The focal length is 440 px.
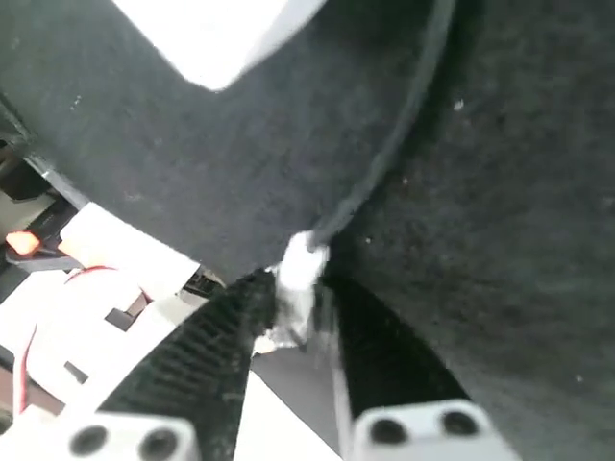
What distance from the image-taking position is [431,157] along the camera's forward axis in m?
0.08

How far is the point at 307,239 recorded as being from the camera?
4.65 inches

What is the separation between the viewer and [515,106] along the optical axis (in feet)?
0.20

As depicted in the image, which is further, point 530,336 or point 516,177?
point 530,336

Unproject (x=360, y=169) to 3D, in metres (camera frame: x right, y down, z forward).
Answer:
(0.012, -0.011, 0.088)

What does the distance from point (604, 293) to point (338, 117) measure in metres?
0.06

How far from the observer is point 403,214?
0.09m

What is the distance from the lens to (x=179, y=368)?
0.09 m

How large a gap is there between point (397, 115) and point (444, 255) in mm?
36

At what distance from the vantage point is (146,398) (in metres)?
0.08

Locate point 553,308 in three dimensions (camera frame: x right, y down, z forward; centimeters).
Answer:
(5.1, 1.7, 8.9)

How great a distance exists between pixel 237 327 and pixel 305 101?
56 millimetres

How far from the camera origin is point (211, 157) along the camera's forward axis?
0.374 ft

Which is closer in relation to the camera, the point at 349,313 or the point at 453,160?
the point at 453,160

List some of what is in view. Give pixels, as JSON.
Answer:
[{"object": "plug", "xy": [303, 264]}]

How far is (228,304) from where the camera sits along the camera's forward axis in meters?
0.11

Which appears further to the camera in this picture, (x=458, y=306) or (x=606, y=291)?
(x=458, y=306)
